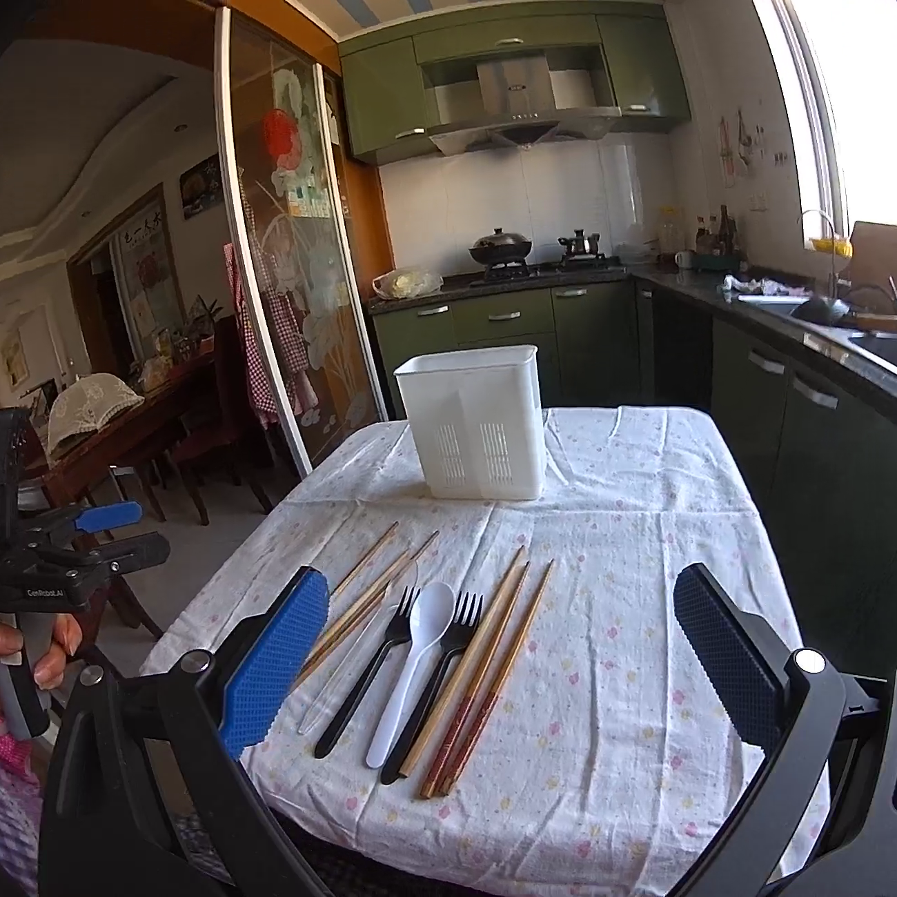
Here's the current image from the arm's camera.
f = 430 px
The basket located at (474, 403) has a width of 143 mm.
The distance separating the black plastic fork located at (397, 633) and the basket located at (474, 403) is roughly 228 mm.
The camera sees the white spoon located at (432, 611) at a depth of 338 mm.
The white spoon located at (432, 611) and the white flowered cloth located at (608, 764) are 191 mm apart.
